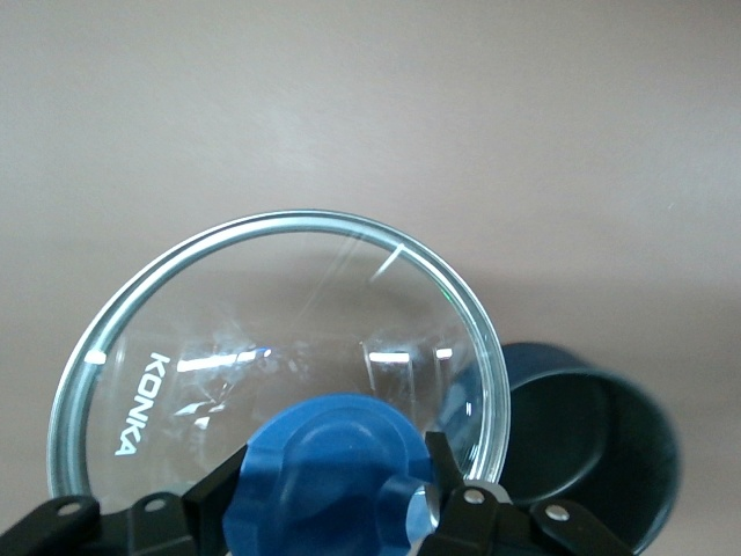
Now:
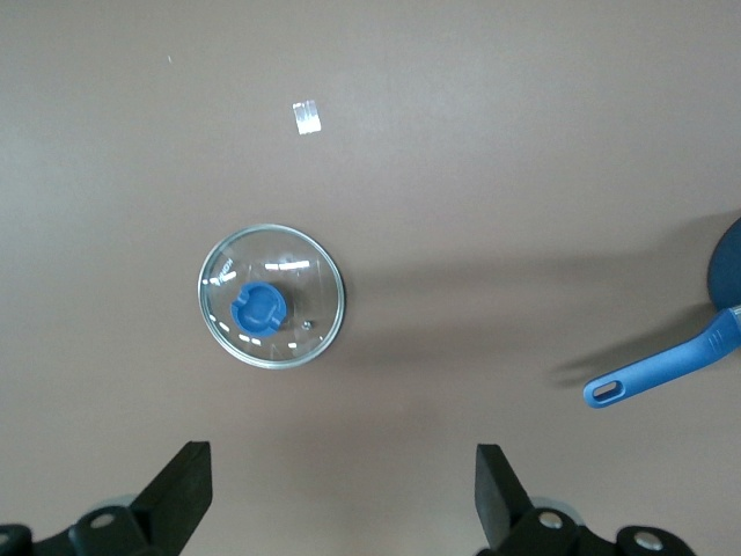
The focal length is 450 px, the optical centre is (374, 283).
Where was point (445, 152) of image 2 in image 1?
[112, 220]
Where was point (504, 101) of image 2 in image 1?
[194, 168]
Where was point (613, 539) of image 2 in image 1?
on the gripper
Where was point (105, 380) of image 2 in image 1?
out of view
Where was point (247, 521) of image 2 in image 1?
out of view
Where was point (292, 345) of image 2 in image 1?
out of view
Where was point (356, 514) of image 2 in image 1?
out of view
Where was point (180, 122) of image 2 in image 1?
out of view
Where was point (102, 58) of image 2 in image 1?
out of view
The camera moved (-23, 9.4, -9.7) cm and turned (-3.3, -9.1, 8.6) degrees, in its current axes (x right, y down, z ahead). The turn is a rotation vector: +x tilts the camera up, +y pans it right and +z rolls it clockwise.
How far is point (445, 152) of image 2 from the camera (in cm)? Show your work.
In image 1: (112, 220)
Lens distortion: small
With the camera's turn undone = (112, 220) rotated by (3.3, 9.1, -8.6) degrees = (191, 231)
Disparity in x = 191 - 445 = -254 px
Pixels from centre = 191 - 374 = -183 px
Depth = (focal length × move right - pixels from centre × move ahead) / disparity = (450 × (-23) - (-183) × (-9.7)) / (-254) = (-10350 - 1775.1) / (-254) = -12125.1 / (-254) = 47.7 cm
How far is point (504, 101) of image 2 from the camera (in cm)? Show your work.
In image 1: (194, 168)
Lens distortion: small
With the camera's turn undone = (194, 168) rotated by (3.3, 9.1, -8.6) degrees = (254, 169)
Disparity in x = 254 - 504 = -250 px
Pixels from centre = 254 - 374 = -120 px
Depth = (focal length × move right - pixels from centre × move ahead) / disparity = (450 × (-23) - (-120) × (-9.7)) / (-250) = (-10350 - 1164) / (-250) = -11514 / (-250) = 46.1 cm
